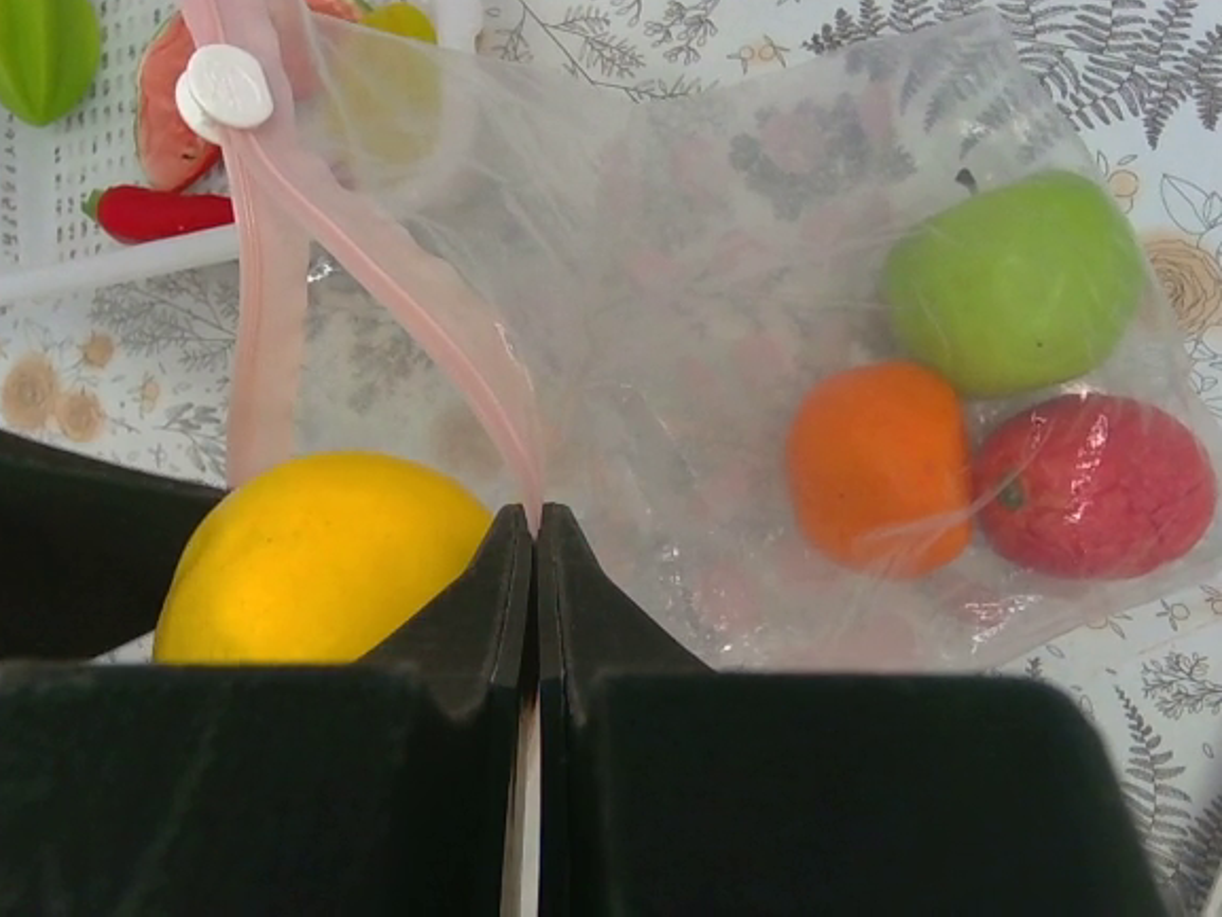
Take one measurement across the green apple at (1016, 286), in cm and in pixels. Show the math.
Physical size ≈ 7.3 cm
Edges: (994, 189), (1039, 385)
Size in pixels = √((1039 − 994)² + (385 − 189)²) = 201 px
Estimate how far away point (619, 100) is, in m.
0.381
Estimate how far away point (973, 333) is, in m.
0.286
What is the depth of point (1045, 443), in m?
0.274
